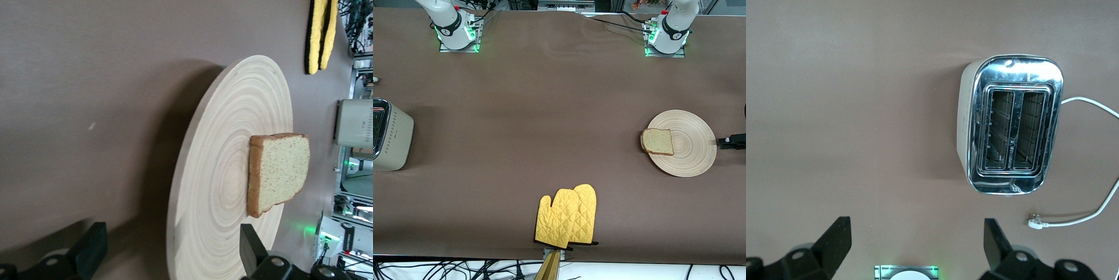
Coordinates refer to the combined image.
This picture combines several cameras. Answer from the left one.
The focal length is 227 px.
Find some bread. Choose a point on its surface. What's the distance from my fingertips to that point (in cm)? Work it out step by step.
Where the fingertips would meet: pixel (174, 227), depth ≈ 16.4 cm
Bread: pixel (280, 171), depth ≈ 33.2 cm
Ahead = object depth - fingertip depth = 33.2 - 16.4 = 16.8 cm
Right of the fingertips ≈ 14.6 cm
Down from the fingertips ≈ -1.9 cm
Distance = sqrt(ahead^2 + right^2 + down^2) = sqrt(16.8^2 + 14.6^2 + (-1.9)^2) = 22.3 cm
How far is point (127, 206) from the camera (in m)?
0.17
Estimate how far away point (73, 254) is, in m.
0.11
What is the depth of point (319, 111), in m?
0.79
